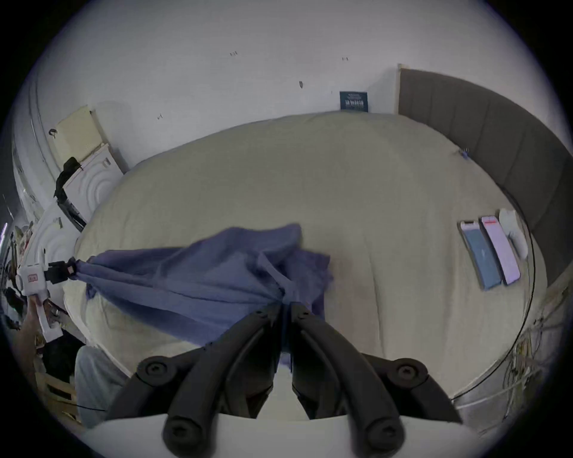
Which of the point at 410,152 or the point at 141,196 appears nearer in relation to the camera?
the point at 410,152

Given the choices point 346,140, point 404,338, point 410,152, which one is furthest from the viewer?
point 346,140

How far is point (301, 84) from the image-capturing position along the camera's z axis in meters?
0.73

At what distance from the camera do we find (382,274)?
204mm

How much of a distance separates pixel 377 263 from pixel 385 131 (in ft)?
1.79

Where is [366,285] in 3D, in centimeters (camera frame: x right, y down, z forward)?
(10.5, 7.4, 20.1)

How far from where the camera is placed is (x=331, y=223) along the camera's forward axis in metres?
0.27

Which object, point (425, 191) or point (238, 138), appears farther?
point (238, 138)

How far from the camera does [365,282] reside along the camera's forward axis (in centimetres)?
20.4

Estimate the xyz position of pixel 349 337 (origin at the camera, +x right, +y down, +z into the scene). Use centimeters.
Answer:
(7.4, 12.7, 16.5)

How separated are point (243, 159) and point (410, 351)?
0.57 metres

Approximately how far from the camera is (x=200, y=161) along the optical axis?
1.850 ft

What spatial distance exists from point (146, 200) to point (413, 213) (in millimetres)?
760

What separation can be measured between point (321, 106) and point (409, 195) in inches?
34.13

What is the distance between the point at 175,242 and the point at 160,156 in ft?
3.43

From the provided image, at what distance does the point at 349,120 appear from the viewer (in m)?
0.62

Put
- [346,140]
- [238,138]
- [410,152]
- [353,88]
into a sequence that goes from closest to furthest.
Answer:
1. [410,152]
2. [346,140]
3. [238,138]
4. [353,88]

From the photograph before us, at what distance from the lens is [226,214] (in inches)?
12.95

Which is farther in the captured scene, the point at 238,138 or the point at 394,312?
the point at 238,138

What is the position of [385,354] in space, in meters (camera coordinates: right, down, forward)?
(0.115, 0.146, 0.140)

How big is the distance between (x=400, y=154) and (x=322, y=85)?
0.72 metres

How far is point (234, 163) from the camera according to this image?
0.48 m

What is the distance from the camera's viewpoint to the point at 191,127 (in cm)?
89.6
